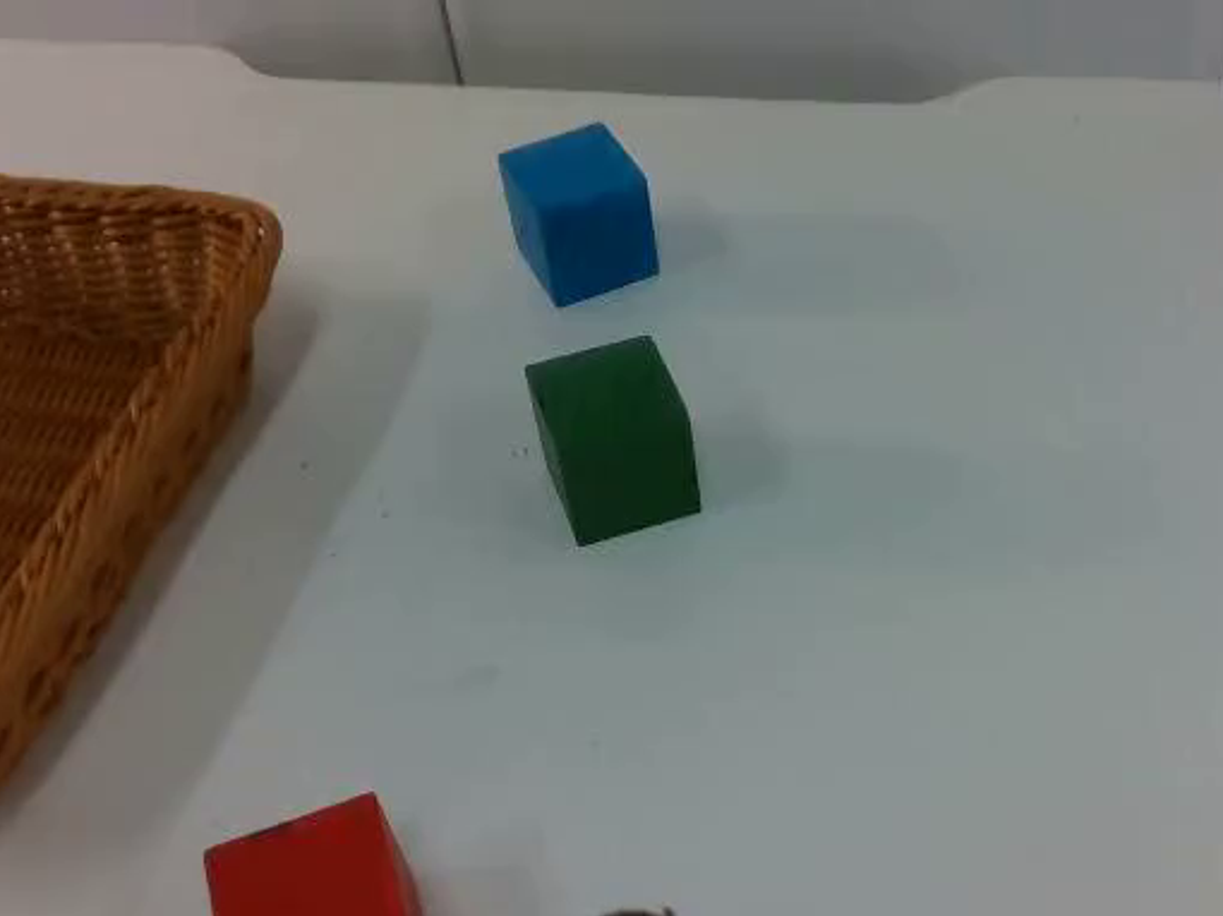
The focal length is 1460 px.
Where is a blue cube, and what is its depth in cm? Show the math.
Pixel: (576, 193)
Edges: (558, 137), (606, 290)
Size in pixels = √((606 − 558)² + (290 − 137)²) = 160 px
Physical size ≈ 6.6 cm
Depth = focal length × physical size / size in pixels = 1460 × 6.6 / 160 = 60.2 cm
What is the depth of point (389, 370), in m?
0.61
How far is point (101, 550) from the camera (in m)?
0.50
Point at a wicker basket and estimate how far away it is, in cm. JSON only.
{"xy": [118, 298], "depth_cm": 61.4}
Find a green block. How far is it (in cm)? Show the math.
Pixel: (612, 420)
Edges: (592, 348), (641, 528)
Size in pixels = √((641 − 592)² + (528 − 348)²) = 187 px
Physical size ≈ 6.8 cm
Depth = focal length × physical size / size in pixels = 1460 × 6.8 / 187 = 53.1 cm
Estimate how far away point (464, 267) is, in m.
0.65
